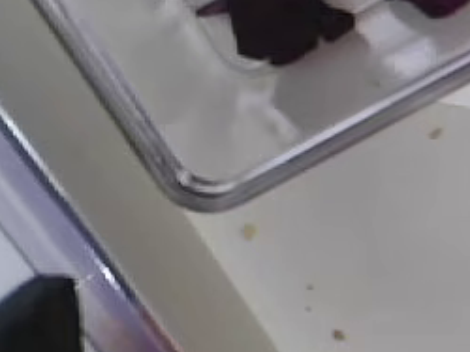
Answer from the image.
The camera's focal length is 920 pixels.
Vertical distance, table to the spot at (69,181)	17 millimetres
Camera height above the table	179 millimetres
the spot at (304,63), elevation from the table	0 millimetres
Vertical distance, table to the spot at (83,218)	19 millimetres
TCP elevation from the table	76 millimetres
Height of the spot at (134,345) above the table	18 millimetres
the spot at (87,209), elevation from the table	17 millimetres
